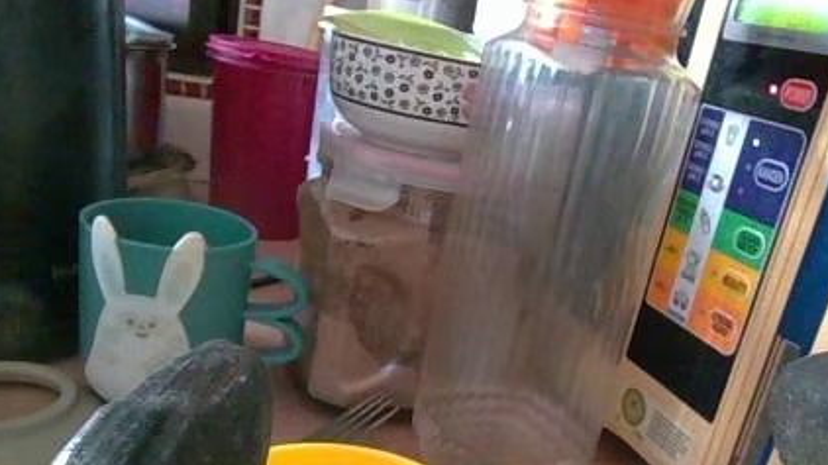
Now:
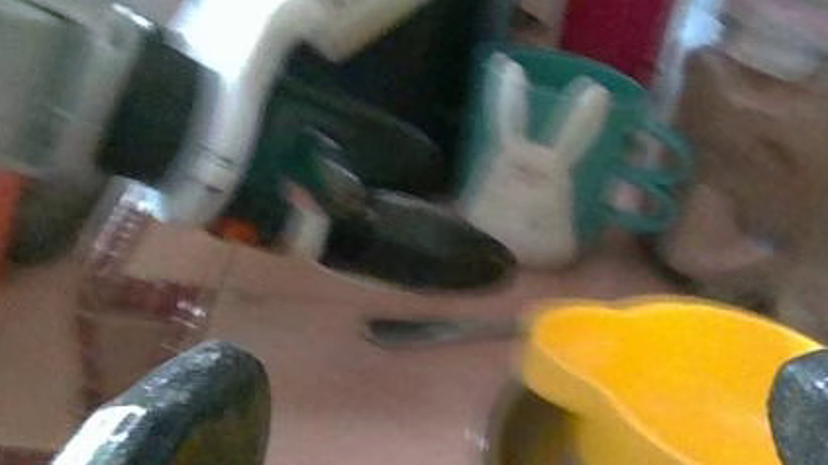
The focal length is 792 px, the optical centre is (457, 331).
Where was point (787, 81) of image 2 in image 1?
[376, 212]
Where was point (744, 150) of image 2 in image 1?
[355, 277]
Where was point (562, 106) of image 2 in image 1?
[159, 256]
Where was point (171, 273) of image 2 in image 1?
out of view
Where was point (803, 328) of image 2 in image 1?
[437, 438]
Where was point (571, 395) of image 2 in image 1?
out of view
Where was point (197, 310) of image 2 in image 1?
out of view
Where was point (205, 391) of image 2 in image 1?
on the gripper
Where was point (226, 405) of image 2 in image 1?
on the gripper
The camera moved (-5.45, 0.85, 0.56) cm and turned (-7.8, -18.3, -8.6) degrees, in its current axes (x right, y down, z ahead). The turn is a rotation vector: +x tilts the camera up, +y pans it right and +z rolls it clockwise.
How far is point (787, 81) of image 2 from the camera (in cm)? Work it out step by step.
Match in image 1: (376, 212)
Lens distortion: small
Corrected for the turn = (376, 212) rotated by (7.8, 18.3, 8.6) degrees = (662, 102)
Shift in x = 662 - 787 = -125 px
Pixels from centre = 662 - 457 = 205 px
Depth = (focal length * move right - pixels from centre * move ahead) / shift = (792 * (-5.45) - 205 * 0.56) / (-125) = (-4316.4 - 114.8) / (-125) = -4431.2 / (-125) = 35.4 cm
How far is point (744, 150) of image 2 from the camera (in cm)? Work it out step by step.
Match in image 1: (355, 277)
Lens distortion: small
Corrected for the turn = (355, 277) rotated by (7.8, 18.3, 8.6) degrees = (628, 169)
Shift in x = 628 - 744 = -116 px
Pixels from centre = 628 - 457 = 171 px
Depth = (focal length * move right - pixels from centre * move ahead) / shift = (792 * (-5.45) - 171 * 0.56) / (-116) = (-4316.4 - 95.76) / (-116) = -4412.16 / (-116) = 38.0 cm
